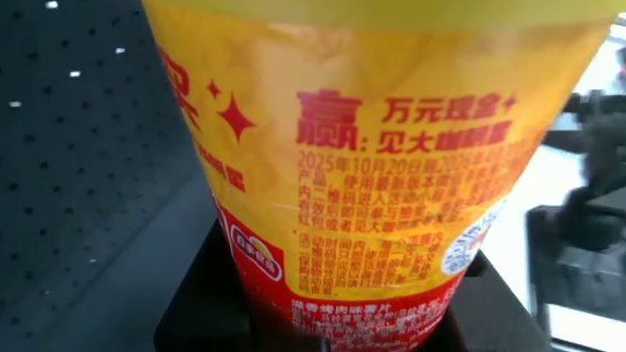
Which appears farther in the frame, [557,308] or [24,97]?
[557,308]

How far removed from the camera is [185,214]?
418 millimetres

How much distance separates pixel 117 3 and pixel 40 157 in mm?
131

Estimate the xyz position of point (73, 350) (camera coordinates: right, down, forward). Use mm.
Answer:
(-200, 146, 284)

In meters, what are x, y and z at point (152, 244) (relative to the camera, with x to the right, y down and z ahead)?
(-0.173, 0.074, 0.375)

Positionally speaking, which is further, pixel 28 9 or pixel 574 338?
pixel 574 338

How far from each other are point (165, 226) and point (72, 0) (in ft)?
0.778

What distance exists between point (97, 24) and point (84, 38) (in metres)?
0.016

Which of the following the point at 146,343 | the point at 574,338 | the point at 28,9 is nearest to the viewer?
the point at 28,9

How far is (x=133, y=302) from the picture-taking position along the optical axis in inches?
12.76

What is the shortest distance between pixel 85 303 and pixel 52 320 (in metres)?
0.028

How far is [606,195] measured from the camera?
45.8cm

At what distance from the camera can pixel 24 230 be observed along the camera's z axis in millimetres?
248

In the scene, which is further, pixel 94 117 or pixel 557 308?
pixel 557 308

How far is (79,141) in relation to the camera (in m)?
0.273

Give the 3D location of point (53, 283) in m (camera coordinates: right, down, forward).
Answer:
(-0.215, 0.090, 0.284)

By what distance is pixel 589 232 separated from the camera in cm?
50.8

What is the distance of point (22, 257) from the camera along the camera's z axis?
9.90 inches

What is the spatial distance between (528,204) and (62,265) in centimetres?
65.9

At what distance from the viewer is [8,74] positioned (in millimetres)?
211

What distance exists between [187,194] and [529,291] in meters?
0.469

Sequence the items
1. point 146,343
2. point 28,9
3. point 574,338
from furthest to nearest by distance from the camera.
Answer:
1. point 574,338
2. point 146,343
3. point 28,9

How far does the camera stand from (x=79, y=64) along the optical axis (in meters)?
0.256
